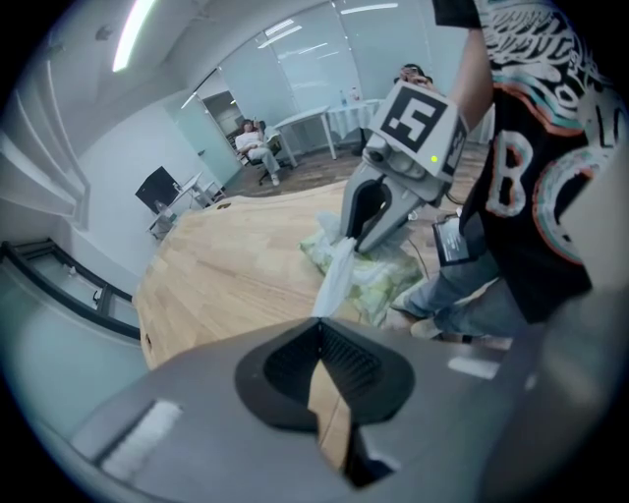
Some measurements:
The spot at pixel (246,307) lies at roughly 28 centimeters from the camera.
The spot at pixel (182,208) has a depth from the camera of 221 centimeters.
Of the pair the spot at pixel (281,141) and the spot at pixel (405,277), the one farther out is the spot at pixel (281,141).
